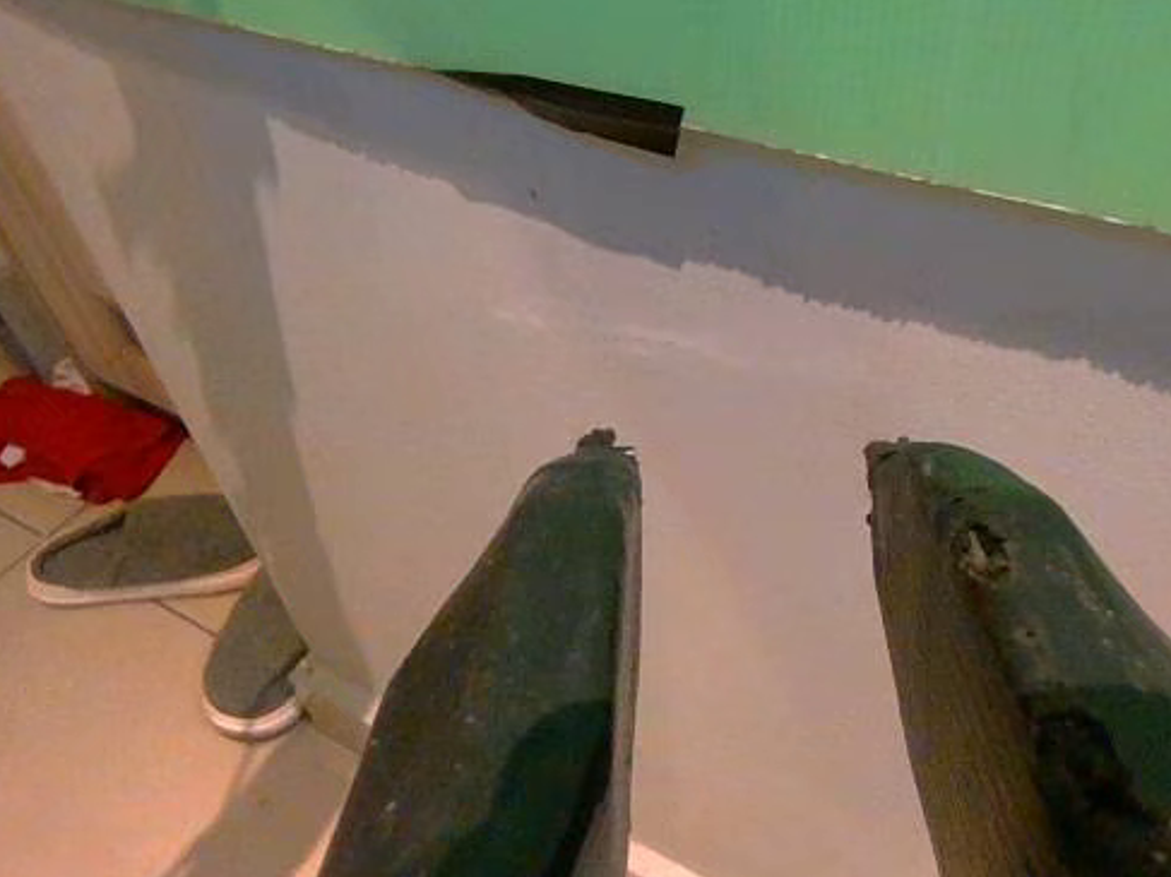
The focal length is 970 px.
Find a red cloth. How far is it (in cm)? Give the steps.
Location: (94, 445)
Opposite edges: (59, 481), (73, 391)
Span in pixels = sqrt((73 - 59)**2 + (481 - 391)**2) = 91 px
Actual span ~ 9.6 cm
Depth = focal length * actual span / span in pixels = 970 * 9.6 / 91 = 102.3 cm
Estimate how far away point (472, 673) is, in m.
0.064
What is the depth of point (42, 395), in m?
1.019
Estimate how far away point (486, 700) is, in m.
0.062
